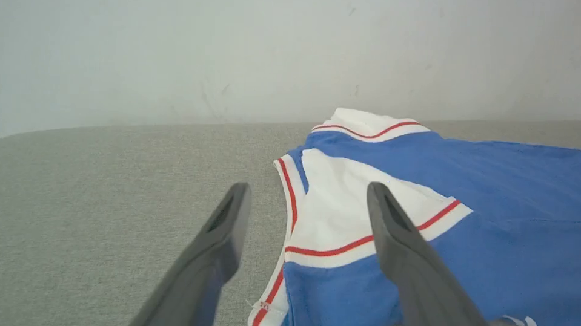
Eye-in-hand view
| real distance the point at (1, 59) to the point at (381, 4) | 23 in |
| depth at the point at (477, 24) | 18 in |
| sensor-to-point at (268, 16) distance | 18 in |
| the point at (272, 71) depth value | 20 in |
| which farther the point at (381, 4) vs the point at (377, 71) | the point at (377, 71) |
